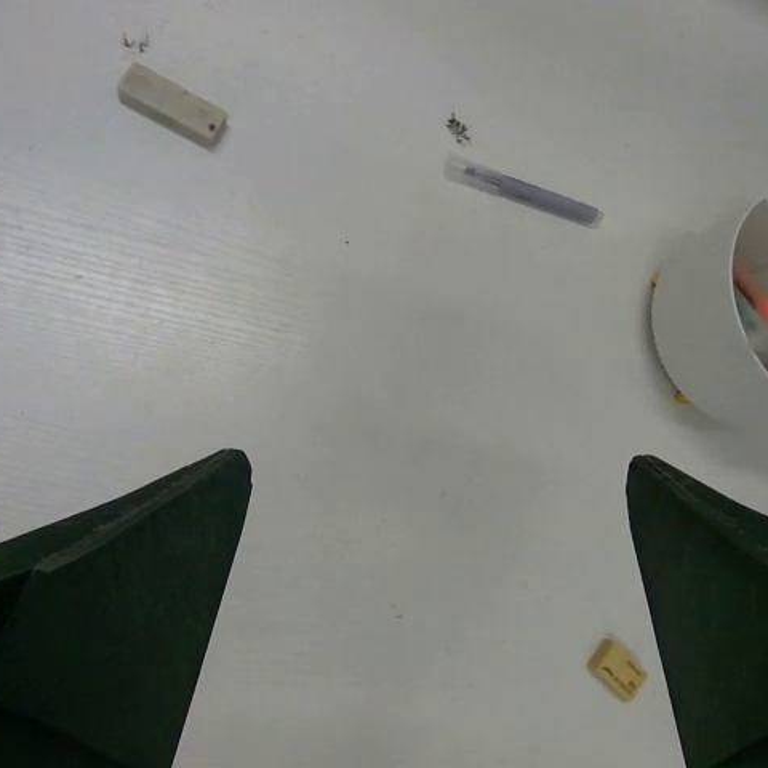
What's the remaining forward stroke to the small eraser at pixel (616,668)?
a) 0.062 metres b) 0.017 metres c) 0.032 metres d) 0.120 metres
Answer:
c) 0.032 metres
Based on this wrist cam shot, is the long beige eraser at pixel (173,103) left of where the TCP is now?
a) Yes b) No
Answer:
a) Yes
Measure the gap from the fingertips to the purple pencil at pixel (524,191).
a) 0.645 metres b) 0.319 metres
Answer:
b) 0.319 metres
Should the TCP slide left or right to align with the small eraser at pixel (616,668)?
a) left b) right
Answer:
b) right
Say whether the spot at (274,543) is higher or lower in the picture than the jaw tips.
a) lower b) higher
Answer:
a) lower
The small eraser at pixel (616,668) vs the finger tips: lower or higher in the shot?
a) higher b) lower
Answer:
b) lower
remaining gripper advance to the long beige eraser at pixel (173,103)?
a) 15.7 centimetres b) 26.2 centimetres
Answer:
b) 26.2 centimetres
